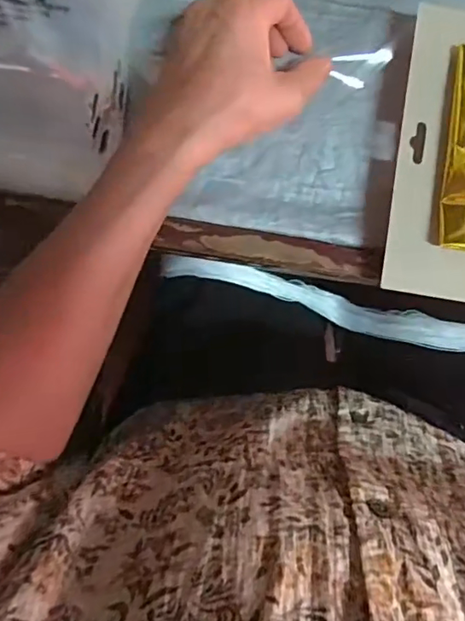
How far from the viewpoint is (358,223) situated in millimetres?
353

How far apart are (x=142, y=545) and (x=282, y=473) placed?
0.247 feet

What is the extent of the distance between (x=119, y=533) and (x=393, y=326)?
35.3cm

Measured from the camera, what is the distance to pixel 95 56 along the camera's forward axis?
1.183 ft

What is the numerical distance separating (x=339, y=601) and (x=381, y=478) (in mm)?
96

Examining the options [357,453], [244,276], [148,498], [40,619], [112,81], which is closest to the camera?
[40,619]

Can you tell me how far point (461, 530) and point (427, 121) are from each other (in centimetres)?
23.8

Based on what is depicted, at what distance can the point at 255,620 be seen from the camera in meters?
0.207

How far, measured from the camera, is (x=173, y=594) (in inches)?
8.71

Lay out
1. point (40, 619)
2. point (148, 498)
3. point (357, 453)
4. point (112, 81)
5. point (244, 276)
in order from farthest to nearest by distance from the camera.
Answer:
1. point (244, 276)
2. point (112, 81)
3. point (357, 453)
4. point (148, 498)
5. point (40, 619)

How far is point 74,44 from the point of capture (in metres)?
0.360

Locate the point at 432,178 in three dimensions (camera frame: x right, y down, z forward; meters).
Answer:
(0.129, -0.085, 0.323)

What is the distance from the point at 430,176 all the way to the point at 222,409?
21.0 centimetres

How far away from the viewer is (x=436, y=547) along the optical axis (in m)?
0.252

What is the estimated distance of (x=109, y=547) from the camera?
257 millimetres

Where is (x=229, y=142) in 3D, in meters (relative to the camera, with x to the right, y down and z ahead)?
(-0.001, -0.097, 0.298)

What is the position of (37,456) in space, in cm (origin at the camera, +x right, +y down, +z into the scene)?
(-10.2, 7.6, 31.6)

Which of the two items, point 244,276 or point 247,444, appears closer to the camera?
point 247,444

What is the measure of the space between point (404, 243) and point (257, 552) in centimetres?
19.2

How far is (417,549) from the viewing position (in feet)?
0.814

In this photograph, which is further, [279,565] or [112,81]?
[112,81]

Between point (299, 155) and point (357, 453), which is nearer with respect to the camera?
point (357, 453)

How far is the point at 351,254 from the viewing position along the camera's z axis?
13.76 inches
